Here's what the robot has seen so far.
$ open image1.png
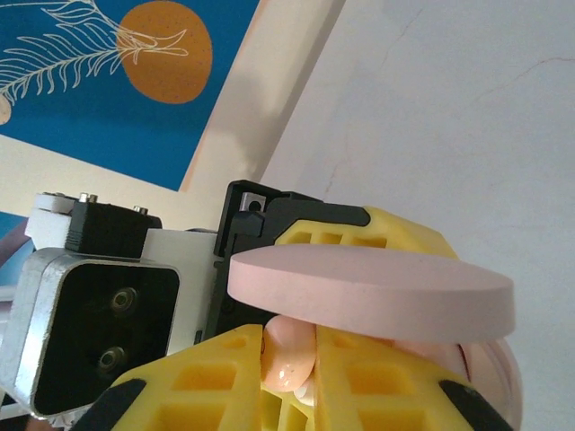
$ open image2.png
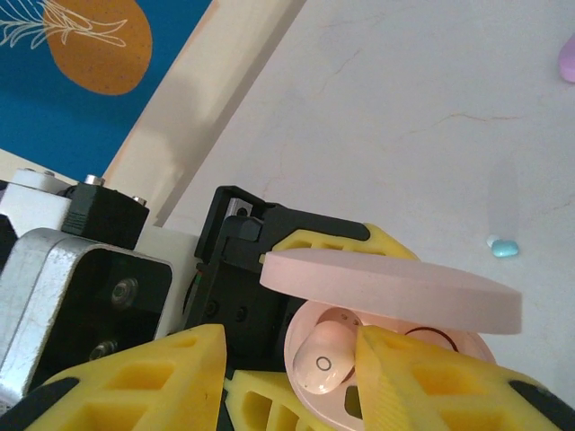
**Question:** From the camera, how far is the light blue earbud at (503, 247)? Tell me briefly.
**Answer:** Depth: 12.9 in.

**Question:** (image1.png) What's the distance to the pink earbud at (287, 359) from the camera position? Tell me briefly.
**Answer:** 3.3 in, roughly.

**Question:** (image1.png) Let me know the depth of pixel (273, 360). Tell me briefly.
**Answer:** Looks like 3.3 in.

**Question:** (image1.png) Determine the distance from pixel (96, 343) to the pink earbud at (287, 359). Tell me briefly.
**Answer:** Approximately 2.2 in.

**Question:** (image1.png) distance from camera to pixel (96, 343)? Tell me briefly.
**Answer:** 3.8 in, roughly.

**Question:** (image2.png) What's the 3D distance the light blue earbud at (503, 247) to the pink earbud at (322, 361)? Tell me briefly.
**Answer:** approx 12.0 in

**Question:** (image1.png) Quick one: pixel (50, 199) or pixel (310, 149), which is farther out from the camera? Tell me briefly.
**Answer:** That would be pixel (310, 149).

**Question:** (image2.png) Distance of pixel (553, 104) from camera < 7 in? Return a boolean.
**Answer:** false

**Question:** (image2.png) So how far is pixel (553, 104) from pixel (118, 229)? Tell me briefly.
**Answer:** Best guess: 16.7 in.

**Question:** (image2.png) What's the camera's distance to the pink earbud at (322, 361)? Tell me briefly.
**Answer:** It's about 3.7 in away.

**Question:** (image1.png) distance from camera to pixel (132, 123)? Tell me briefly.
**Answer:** Its depth is about 24.0 in.

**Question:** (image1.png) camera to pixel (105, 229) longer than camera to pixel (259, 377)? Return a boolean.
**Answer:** true

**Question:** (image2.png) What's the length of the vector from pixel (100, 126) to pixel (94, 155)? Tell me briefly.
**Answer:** ~2.0 in

